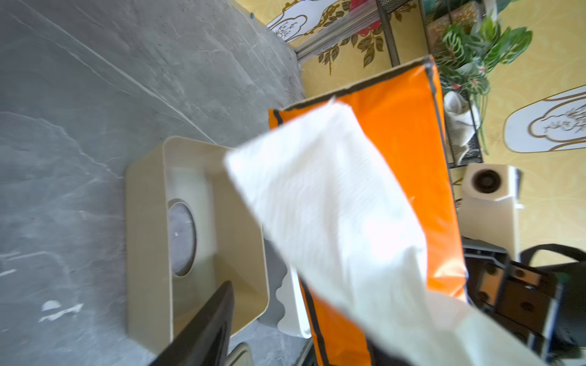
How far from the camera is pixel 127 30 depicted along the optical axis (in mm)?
254

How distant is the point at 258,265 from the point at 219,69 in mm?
325

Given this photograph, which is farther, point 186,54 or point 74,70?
point 186,54

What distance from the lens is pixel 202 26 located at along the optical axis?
360mm

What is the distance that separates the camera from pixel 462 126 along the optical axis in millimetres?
459

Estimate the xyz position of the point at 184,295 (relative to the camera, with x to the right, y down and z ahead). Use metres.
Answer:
(-0.136, 0.136, 0.253)

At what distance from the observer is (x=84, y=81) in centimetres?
21.1

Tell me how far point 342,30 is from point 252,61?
0.363m

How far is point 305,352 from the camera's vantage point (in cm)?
41.8

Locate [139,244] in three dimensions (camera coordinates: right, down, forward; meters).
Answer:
(-0.149, 0.060, 0.197)

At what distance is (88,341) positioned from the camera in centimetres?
18.0

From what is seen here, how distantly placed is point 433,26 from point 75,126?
0.652 meters

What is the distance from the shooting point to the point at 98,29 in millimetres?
229

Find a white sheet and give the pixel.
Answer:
(333, 206)

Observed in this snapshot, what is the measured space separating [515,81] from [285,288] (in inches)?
27.13

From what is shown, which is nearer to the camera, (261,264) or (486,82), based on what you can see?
(261,264)

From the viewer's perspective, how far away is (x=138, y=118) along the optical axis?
246mm

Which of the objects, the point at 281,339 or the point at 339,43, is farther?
the point at 339,43
